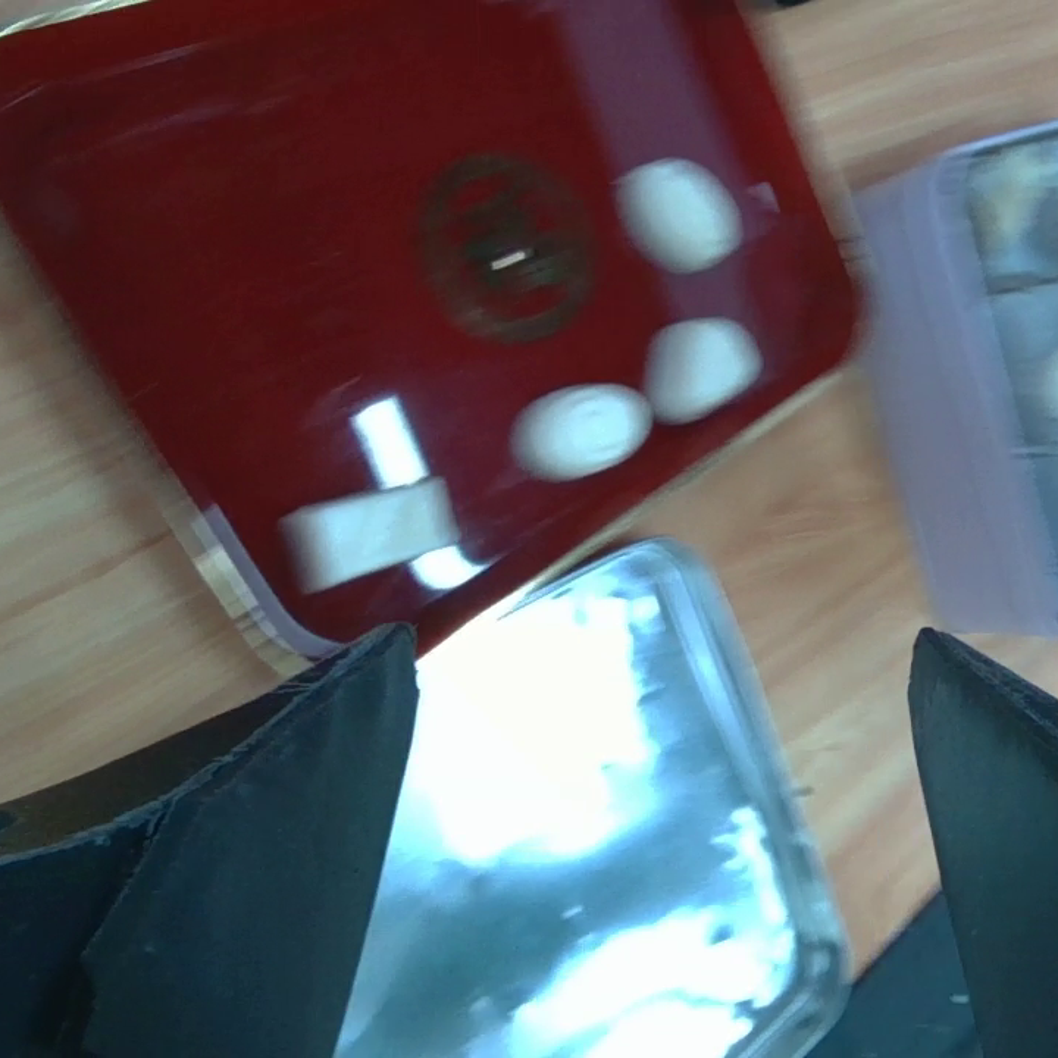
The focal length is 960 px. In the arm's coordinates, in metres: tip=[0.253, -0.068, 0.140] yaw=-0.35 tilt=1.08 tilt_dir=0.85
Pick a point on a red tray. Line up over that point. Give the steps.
Red tray: pixel (246, 156)
Where the gripper would land: (394, 642)
Error right in the image ~ -0.045 m
Error up in the image ~ 0.123 m
Image right, in the arm's axes = (cos(yaw), sin(yaw)) = (cos(-0.35), sin(-0.35)) = (0.939, -0.343)
Image up, in the arm's axes = (-sin(yaw), cos(yaw)) = (0.343, 0.939)
Move = error right * image right + error up * image up = -0.045 * (0.939, -0.343) + 0.123 * (0.343, 0.939) = (0.000, 0.131) m
Target = tip + move = (0.253, -0.068) + (0.000, 0.131) = (0.253, 0.063) m
Distance to move = sqrt(0.000**2 + 0.131**2) = 0.131 m
Lined up before moving (within 0.02 m)? 0.131 >= 0.02, so no
